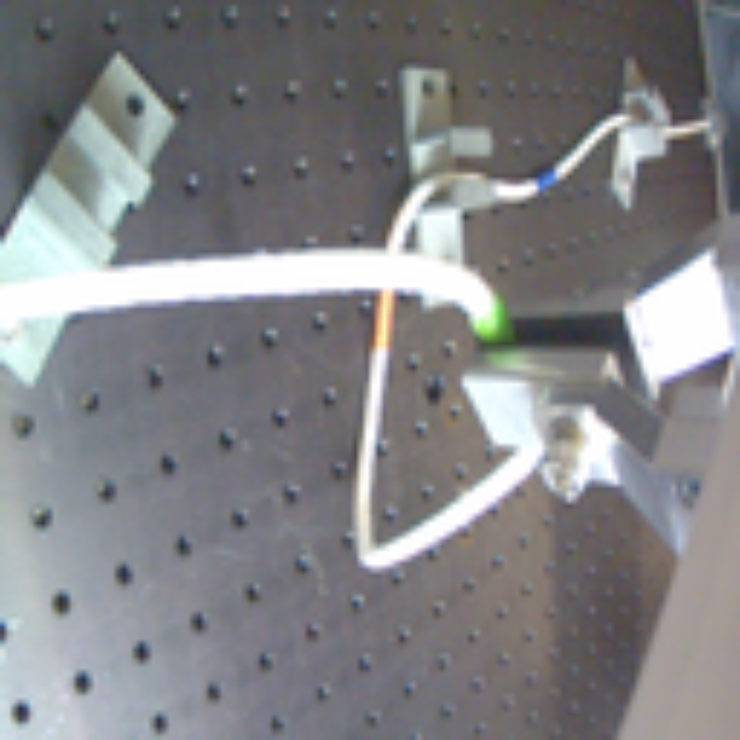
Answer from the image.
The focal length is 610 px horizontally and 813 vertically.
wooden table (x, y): No wooden table visible.
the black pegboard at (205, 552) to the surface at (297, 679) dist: 64 mm.
